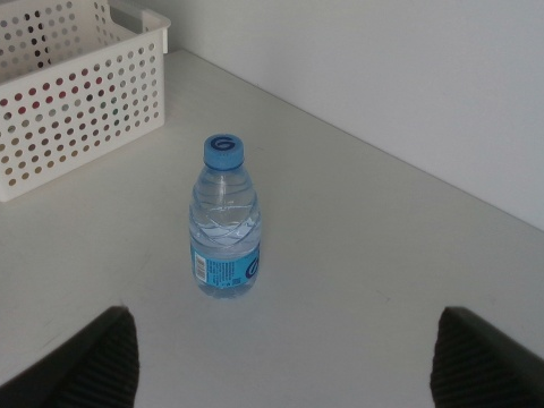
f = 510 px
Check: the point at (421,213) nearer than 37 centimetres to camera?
nope
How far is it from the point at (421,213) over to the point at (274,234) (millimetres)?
179 millimetres
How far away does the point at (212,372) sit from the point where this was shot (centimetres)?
44.6 centimetres
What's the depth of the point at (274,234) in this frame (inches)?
22.7 inches
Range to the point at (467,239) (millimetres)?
585 millimetres
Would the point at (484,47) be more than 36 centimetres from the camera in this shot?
yep
